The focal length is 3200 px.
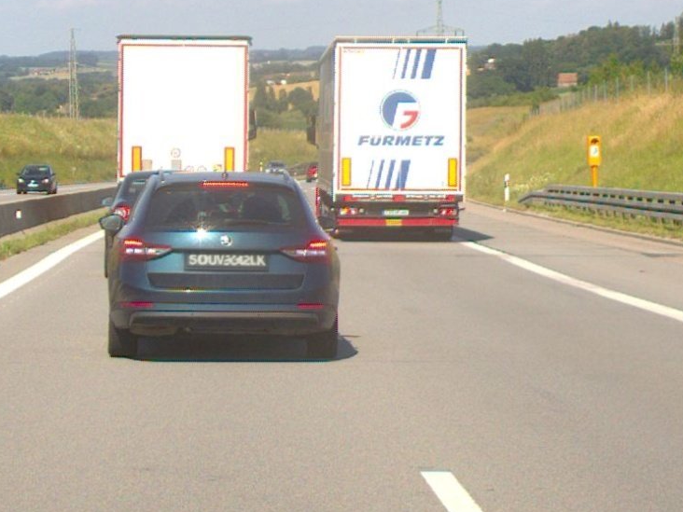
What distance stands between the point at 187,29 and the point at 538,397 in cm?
4077

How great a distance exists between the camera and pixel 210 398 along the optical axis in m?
20.3

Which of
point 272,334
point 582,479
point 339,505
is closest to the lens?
point 339,505

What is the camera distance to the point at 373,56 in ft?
198

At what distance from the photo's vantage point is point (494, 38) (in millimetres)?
60864

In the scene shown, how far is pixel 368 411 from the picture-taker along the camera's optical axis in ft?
64.1

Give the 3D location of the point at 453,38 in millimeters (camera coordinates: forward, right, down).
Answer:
(60830, 2124, -4105)

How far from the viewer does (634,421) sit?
1908cm

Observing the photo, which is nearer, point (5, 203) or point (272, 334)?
point (272, 334)

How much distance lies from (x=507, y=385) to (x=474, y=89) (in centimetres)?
3909

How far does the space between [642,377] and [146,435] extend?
6085 millimetres

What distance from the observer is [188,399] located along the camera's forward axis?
66.4ft

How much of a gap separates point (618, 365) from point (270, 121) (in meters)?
37.1

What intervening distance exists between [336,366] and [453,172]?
37.4 meters

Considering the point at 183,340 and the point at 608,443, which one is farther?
the point at 183,340

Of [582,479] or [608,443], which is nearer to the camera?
[582,479]

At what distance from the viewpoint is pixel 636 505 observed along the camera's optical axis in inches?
570

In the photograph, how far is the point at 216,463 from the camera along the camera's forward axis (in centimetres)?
1611

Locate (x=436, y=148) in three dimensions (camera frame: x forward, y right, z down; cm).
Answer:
(6087, 180, -203)

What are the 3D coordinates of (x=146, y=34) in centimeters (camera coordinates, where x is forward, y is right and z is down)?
(6081, -370, -418)

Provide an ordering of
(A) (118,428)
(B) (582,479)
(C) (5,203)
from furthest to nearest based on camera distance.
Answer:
(C) (5,203)
(A) (118,428)
(B) (582,479)

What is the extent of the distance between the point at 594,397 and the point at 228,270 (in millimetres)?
2956

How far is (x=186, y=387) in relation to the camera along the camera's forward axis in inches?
837
